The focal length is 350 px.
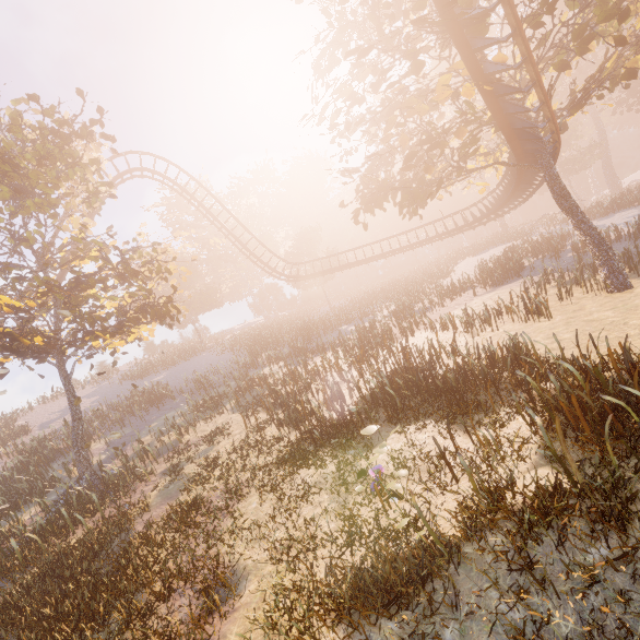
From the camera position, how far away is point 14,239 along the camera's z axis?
1403 centimetres

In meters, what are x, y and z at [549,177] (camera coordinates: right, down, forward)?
(9.65, -5.96, 14.73)

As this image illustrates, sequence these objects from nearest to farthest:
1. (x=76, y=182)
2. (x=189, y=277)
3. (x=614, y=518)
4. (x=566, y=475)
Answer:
(x=614, y=518) < (x=566, y=475) < (x=76, y=182) < (x=189, y=277)

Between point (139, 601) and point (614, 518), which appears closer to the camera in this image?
point (614, 518)

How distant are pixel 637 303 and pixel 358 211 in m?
12.2

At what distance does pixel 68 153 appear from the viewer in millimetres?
14142

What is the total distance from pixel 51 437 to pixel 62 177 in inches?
815

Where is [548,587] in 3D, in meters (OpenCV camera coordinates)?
(2.78, 3.25, 4.15)

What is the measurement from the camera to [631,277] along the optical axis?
14894 millimetres

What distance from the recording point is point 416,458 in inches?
361

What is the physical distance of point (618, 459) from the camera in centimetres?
601

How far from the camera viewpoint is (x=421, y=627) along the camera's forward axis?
4583 millimetres

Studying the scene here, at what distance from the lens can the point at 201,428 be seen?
60.2 ft

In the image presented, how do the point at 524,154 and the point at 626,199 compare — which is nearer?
the point at 524,154

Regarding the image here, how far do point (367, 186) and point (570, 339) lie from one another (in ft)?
38.4

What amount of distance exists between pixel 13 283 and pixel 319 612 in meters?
12.4

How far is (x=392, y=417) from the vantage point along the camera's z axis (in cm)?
1150

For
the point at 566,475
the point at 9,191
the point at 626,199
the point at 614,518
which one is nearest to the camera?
the point at 614,518

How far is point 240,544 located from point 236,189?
194 feet

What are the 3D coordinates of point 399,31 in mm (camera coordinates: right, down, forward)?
(2743, -9991, 12333)

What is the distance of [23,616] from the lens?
8.16 m

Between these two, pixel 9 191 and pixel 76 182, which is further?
pixel 76 182

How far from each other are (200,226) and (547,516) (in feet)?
175
